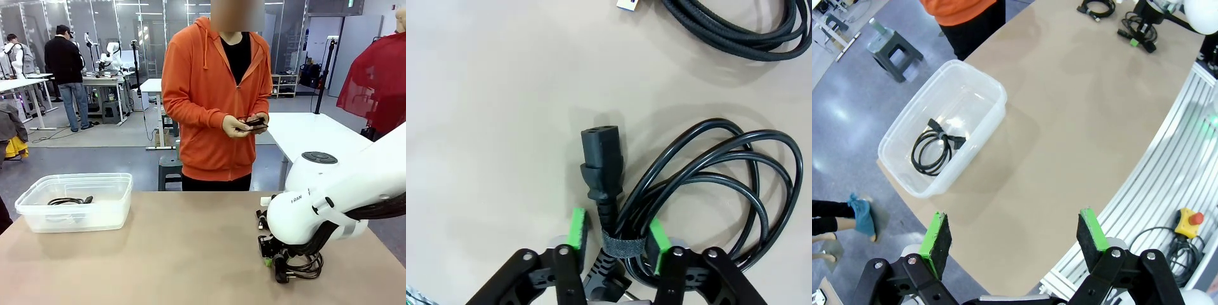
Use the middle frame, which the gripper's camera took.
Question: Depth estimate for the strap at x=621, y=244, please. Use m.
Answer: I'd say 0.132 metres.

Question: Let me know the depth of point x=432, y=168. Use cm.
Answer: 16.6 centimetres from the camera.

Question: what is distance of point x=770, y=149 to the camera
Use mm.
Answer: Estimated at 136 millimetres.

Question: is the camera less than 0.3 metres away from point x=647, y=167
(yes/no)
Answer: yes

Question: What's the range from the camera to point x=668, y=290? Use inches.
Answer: The depth is 2.9 inches.

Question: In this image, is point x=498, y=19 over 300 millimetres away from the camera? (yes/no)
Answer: no

